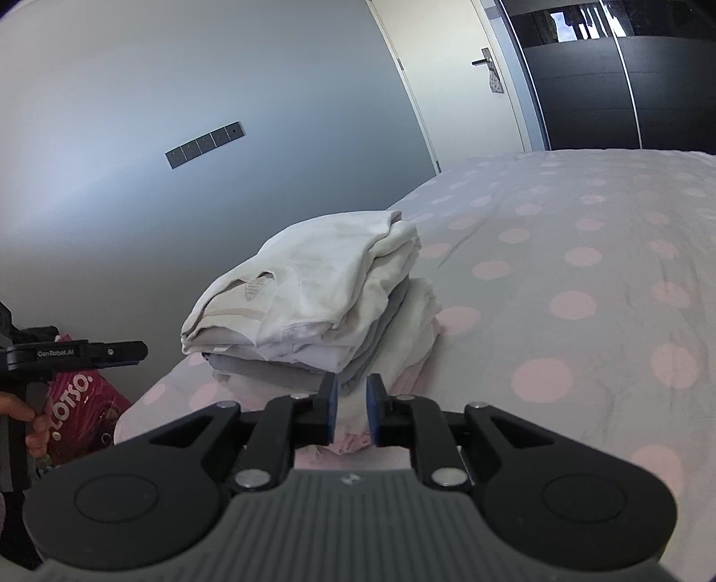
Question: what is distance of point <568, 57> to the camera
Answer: 1.388 meters.

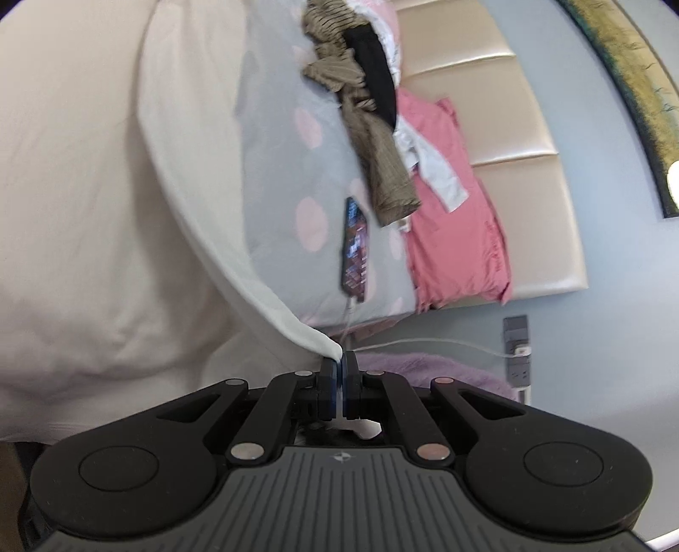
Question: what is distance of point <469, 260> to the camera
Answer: 0.805 meters.

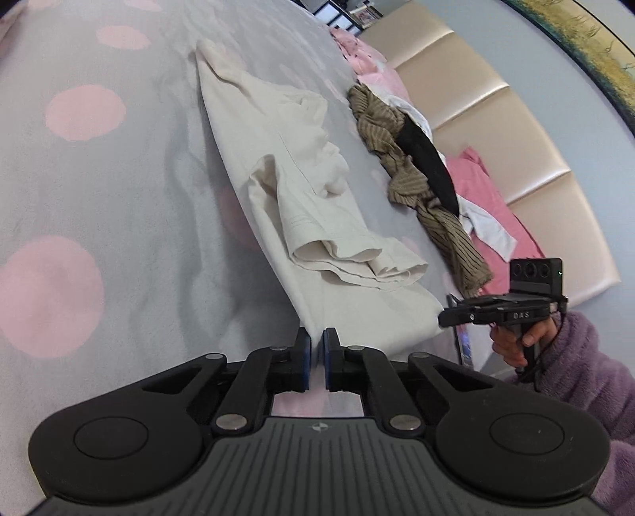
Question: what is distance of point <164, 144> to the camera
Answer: 0.214 meters.

